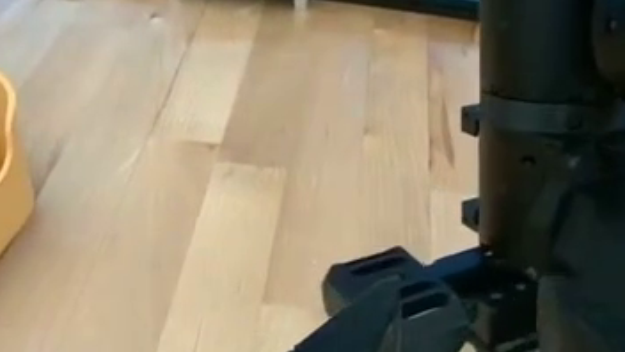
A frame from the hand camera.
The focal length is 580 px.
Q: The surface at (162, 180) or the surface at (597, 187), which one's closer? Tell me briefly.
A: Pretty sure it's the surface at (597, 187).
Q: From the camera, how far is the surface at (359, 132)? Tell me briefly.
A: 41.2 cm or so.
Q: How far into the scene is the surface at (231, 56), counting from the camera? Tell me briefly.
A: I'd estimate 46.2 cm.
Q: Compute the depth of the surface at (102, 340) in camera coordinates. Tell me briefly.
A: Close to 30.3 cm.
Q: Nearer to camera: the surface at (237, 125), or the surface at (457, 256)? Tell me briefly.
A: The surface at (457, 256) is nearer.
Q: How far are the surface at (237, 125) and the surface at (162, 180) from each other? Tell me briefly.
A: I get 6.6 cm.
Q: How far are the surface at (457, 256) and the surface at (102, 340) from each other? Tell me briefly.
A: Around 19.0 cm, point to point.
